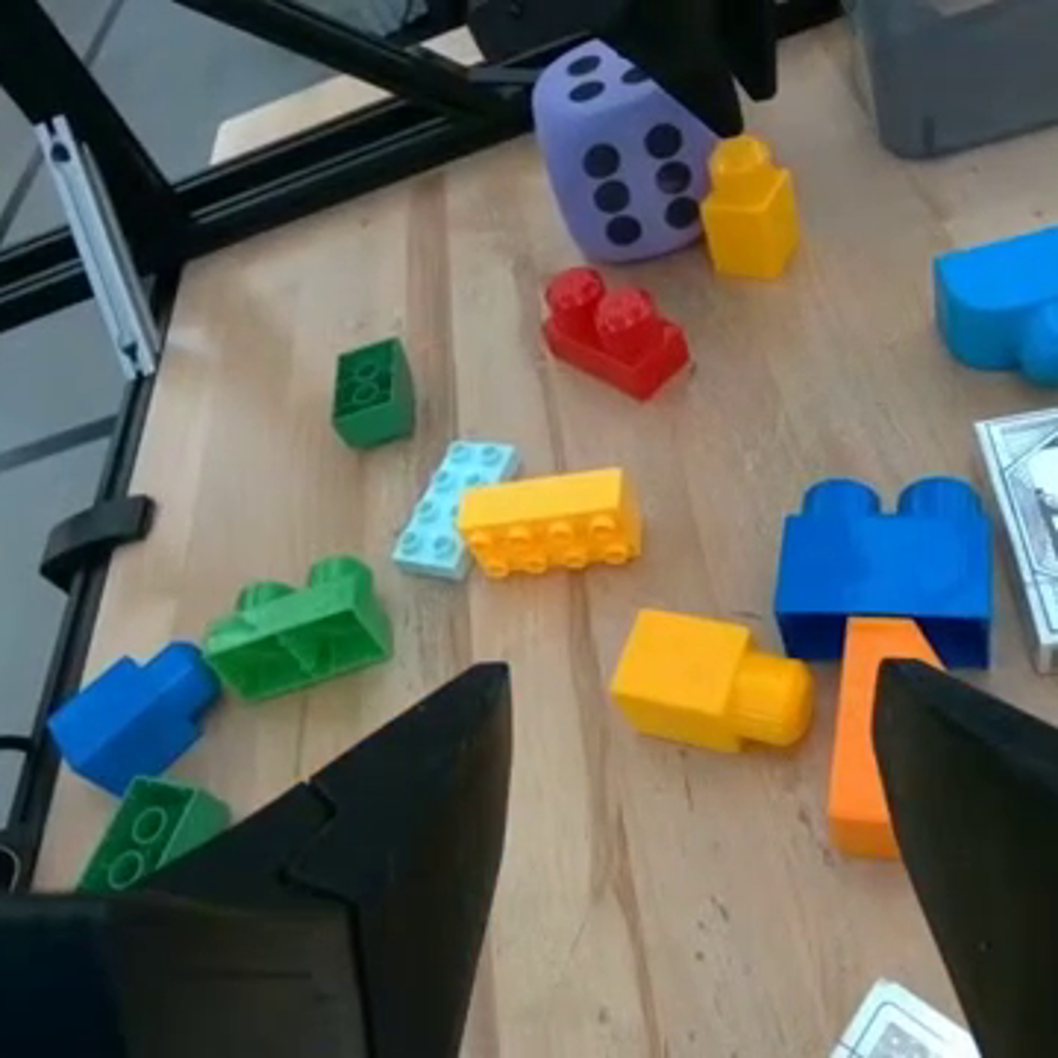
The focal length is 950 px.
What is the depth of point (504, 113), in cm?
56.9
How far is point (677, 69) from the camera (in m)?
0.354
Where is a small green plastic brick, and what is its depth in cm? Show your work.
Position in the image: (295, 636)
Endpoints: (206, 661), (378, 601)
Span in the image = sqrt((378 - 206)^2 + (661 - 601)^2) = 182 px
True span: about 6.7 cm
Distance from the camera = focal length * true span / span in the image = 950 * 6.7 / 182 = 35.0 cm
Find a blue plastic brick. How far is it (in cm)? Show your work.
Position in the image: (871, 562)
Endpoints: (780, 571), (988, 571)
Span in the image = 988 - 780 = 208 px
True span: about 6.2 cm
Distance from the camera = focal length * true span / span in the image = 950 * 6.2 / 208 = 28.3 cm
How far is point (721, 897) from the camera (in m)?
0.278
